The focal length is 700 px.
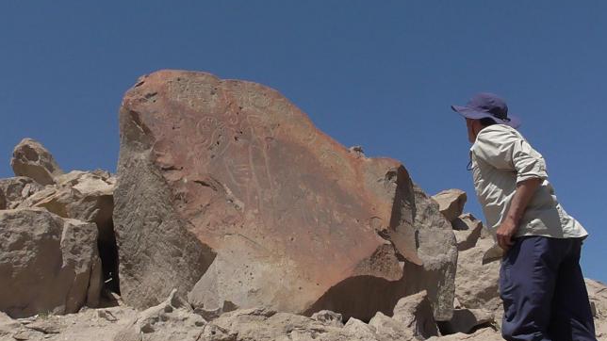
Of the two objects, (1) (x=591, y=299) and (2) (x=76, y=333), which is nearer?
(2) (x=76, y=333)

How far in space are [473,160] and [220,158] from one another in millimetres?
1975

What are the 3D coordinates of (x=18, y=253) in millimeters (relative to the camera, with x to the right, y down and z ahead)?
(-1773, 519, 4365)

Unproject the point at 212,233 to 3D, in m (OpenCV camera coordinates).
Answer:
(-0.59, 0.40, 4.52)

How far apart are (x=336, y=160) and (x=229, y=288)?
62.4 inches

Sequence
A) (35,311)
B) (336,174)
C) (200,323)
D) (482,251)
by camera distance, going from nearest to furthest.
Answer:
(200,323) < (35,311) < (336,174) < (482,251)

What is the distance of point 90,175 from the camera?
7.44m

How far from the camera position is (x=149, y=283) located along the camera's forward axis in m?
4.86

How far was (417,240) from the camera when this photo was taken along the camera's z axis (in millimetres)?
5391

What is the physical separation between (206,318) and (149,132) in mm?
1501

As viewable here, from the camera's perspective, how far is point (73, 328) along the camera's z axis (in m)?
3.97

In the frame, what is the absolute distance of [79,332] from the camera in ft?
12.7

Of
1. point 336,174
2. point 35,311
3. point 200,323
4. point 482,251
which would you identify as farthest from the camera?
point 482,251

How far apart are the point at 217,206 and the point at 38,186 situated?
3.17 meters

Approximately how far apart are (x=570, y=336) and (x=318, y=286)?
150 cm

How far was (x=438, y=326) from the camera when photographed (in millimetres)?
5126

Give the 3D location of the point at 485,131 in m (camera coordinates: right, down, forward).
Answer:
(0.93, -0.20, 3.56)

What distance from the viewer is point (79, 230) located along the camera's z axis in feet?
15.8

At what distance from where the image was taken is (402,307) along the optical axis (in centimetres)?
448

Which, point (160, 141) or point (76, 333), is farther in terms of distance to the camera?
point (160, 141)

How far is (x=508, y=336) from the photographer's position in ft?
11.3

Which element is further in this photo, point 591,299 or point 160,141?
point 591,299

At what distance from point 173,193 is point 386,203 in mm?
1613
